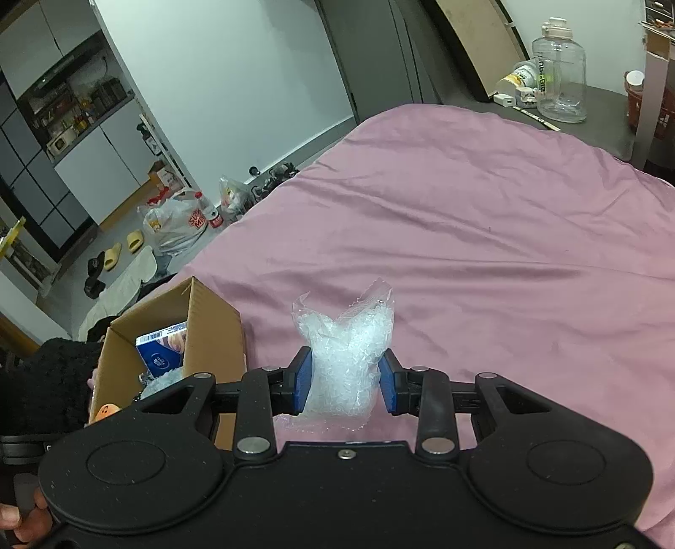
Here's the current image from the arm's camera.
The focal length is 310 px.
Which one is closer up, point (476, 146) or point (319, 138)?
A. point (319, 138)
B. point (476, 146)
B
For point (220, 117) and point (480, 68), which is farther from the camera?
A. point (480, 68)
B. point (220, 117)
B
What's the 3D distance point (220, 117) to point (476, 146)?
A. 345.5 centimeters
B. 113.5 centimeters
C. 198.0 centimeters
D. 65.1 centimeters
B
For this image, determine the depth of point (151, 229).
A. 59.2 centimeters
B. 116.1 centimeters
B
Guess how far point (260, 236) is from the lens.
A. 43.6 centimeters
B. 85.6 centimeters
C. 61.1 centimeters
D. 120.0 centimeters
A
What's the distance to point (222, 342) from the camera position?
A. 72.8 centimeters
B. 16.3 centimeters
C. 44.2 centimeters
D. 26.8 centimeters
D
Compute the norm of the vector from point (222, 342) to point (319, 138).
A. 243.9 centimeters
B. 144.2 centimeters
B
